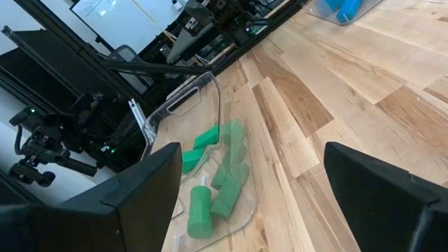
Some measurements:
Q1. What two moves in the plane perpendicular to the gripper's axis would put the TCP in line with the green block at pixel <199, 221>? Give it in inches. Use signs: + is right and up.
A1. (-2.0, -7.3)

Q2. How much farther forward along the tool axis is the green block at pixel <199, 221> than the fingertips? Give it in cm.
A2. 15.3

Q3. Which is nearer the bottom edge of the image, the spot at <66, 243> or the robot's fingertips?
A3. the spot at <66, 243>

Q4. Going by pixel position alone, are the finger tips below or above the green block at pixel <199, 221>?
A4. above

